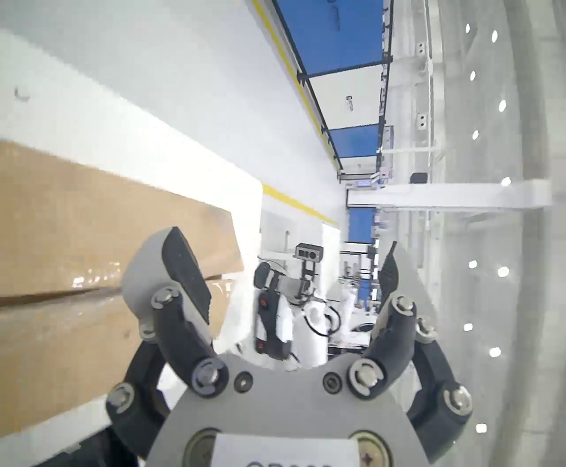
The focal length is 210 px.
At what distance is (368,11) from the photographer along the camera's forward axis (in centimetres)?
187.6

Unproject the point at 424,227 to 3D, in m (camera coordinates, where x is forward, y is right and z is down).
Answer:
(5.907, 3.883, -0.185)

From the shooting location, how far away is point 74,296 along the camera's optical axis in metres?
0.191

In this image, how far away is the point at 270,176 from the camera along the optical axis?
2269 mm

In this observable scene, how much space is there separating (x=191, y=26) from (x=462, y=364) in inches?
302.59

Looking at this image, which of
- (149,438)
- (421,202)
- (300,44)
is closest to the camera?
(149,438)

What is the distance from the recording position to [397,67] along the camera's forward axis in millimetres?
4615

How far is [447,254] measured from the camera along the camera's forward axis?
5.580 meters

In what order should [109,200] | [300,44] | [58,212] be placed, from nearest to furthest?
[58,212], [109,200], [300,44]

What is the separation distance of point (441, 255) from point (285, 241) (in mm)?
5183

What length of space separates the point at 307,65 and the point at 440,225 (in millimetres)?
5312

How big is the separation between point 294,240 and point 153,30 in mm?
2441

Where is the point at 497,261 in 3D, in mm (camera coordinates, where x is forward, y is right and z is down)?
(4522, 4782, 620)

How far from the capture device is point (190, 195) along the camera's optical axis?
1.686 feet

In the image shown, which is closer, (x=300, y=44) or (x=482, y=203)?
(x=300, y=44)

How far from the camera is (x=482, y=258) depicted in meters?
4.904

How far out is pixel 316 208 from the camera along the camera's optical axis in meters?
3.887

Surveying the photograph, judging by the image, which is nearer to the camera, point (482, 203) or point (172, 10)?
point (172, 10)

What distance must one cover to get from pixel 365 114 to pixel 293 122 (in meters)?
1.523

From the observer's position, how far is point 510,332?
13.038 ft

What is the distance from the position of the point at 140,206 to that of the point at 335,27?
290.1cm

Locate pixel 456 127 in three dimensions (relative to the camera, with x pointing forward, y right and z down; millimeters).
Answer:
(5002, 4201, -2658)

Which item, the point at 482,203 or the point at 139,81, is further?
the point at 482,203
